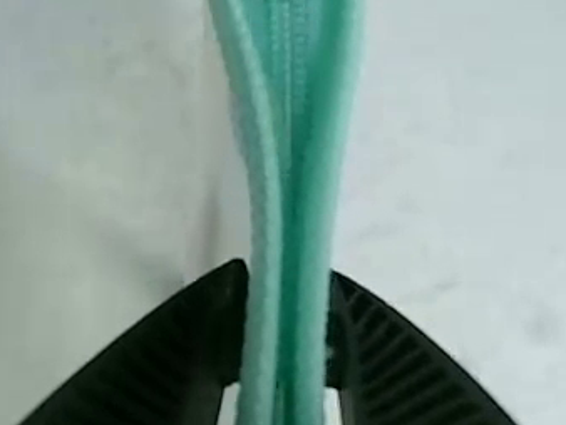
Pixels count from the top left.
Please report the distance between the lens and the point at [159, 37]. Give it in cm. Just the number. 30.2
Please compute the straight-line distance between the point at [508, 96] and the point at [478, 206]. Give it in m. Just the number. 0.057
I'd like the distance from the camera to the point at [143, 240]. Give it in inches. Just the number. 11.3
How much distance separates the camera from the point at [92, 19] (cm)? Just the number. 29.5
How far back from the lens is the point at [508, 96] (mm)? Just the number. 352
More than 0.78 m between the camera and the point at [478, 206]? no
